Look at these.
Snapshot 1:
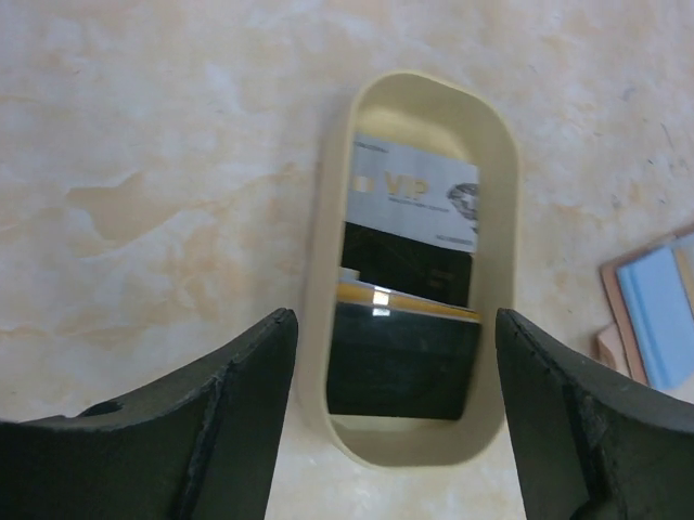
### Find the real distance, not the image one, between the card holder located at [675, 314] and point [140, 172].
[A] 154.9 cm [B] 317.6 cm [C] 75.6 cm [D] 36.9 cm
D

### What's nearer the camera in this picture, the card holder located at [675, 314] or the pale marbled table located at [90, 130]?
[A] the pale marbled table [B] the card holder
A

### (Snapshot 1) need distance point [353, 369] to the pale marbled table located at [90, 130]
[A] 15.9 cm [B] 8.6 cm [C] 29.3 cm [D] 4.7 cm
A

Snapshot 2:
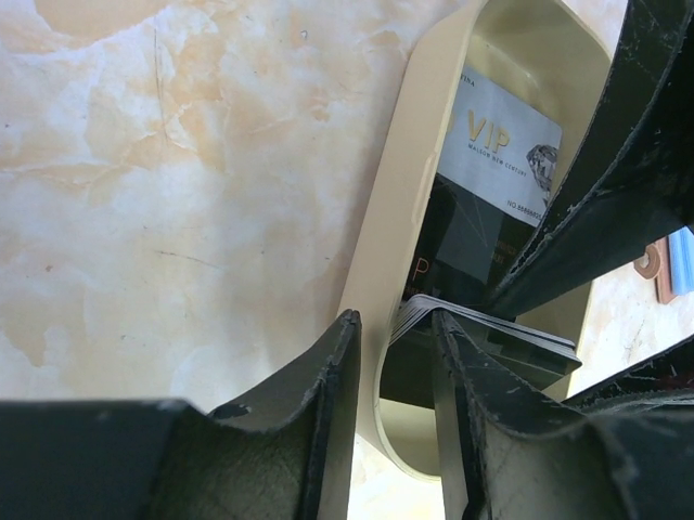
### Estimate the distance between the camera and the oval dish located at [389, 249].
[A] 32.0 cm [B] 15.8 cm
B

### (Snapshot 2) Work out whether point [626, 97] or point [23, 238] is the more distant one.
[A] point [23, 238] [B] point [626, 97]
A

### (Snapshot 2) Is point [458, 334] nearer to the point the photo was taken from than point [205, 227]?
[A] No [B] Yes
B

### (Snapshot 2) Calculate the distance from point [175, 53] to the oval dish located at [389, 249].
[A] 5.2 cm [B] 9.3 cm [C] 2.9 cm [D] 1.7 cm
B

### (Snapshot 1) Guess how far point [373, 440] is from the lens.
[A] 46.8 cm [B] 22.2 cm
B

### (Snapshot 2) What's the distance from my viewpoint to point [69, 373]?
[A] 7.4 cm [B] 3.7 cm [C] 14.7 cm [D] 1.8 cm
C

